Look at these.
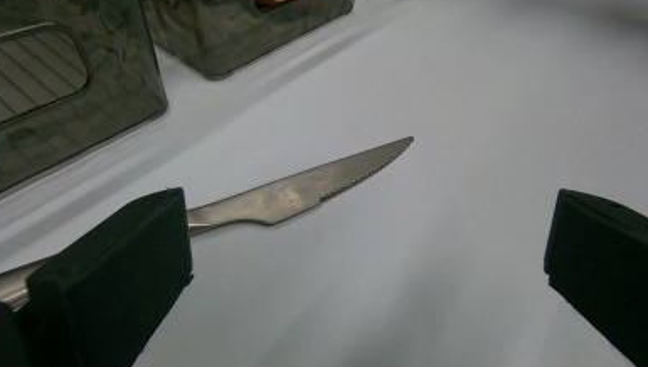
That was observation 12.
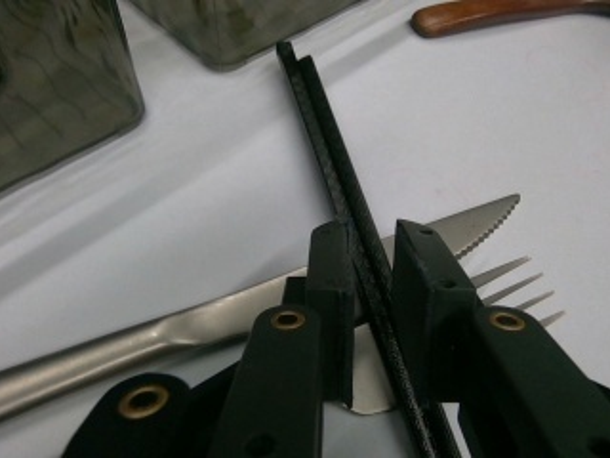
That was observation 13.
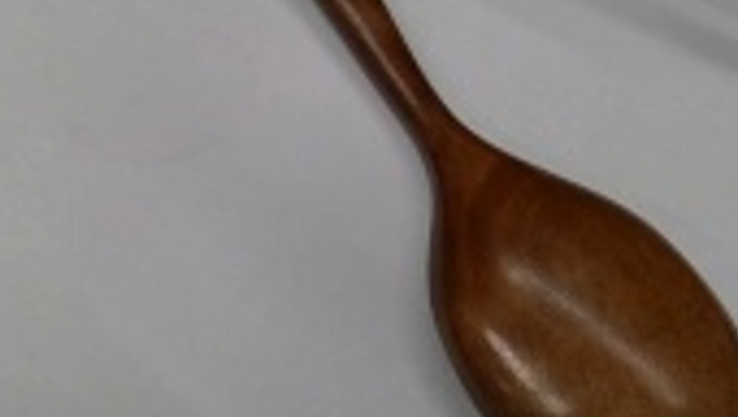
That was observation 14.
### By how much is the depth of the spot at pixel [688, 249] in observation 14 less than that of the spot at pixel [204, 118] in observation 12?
4.2 centimeters

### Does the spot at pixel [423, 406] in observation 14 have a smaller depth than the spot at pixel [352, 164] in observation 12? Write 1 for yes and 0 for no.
1

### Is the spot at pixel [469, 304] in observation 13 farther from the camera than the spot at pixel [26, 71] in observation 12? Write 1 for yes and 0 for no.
0

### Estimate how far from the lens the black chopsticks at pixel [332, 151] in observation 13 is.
14.6 centimeters

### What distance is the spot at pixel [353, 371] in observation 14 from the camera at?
15.2 centimeters

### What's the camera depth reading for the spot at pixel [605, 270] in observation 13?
13.9 centimeters

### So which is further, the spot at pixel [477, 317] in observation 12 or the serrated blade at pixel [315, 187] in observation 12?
The serrated blade at pixel [315, 187] in observation 12

